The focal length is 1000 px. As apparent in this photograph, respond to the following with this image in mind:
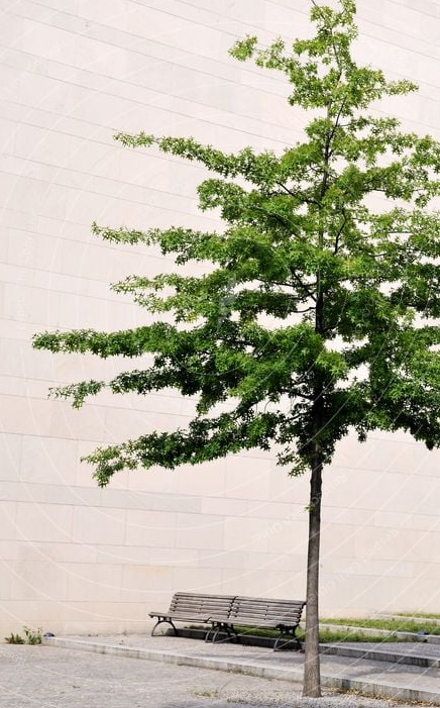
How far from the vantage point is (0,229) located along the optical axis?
53.7 ft

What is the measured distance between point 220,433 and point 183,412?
7.11 m

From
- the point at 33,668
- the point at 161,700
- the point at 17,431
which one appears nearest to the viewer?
the point at 161,700

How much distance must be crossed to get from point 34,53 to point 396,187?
27.5 ft

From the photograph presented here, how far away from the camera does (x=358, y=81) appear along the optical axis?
11.2 m

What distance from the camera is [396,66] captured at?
2221 cm

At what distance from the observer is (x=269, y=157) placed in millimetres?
11445

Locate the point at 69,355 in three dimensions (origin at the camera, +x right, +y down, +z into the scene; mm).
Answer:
(-2530, 16, 16820)

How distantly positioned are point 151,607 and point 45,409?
389 centimetres

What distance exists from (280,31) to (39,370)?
29.1 feet

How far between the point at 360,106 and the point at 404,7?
40.8 feet

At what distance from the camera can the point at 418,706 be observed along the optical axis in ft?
32.6

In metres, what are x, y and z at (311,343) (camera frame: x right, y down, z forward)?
(0.94, -0.10, 10.30)

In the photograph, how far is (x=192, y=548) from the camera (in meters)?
17.8

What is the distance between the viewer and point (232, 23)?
19581 millimetres

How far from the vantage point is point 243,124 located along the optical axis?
1964 cm

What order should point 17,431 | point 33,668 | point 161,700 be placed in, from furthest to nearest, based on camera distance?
point 17,431 > point 33,668 > point 161,700

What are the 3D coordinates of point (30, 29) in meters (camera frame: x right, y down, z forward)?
(-3.24, -5.55, 17.05)

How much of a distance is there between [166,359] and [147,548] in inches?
264

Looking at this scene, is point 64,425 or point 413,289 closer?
point 413,289

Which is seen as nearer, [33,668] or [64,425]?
[33,668]

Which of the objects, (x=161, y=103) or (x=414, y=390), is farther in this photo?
(x=161, y=103)

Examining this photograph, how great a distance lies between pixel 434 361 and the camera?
403 inches
